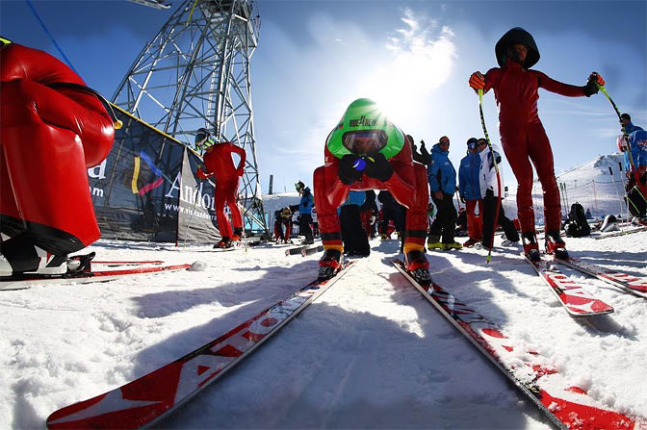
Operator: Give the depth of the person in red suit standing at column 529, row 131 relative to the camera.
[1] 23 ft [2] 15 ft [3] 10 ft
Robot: 3
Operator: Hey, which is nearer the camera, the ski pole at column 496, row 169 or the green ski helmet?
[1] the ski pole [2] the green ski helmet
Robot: 2
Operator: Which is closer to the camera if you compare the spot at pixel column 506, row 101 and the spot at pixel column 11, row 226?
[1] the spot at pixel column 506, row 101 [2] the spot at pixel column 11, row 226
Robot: 2
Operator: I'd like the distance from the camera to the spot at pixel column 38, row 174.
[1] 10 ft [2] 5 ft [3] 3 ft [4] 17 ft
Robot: 2
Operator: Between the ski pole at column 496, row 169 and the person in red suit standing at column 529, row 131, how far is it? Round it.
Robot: 2 ft
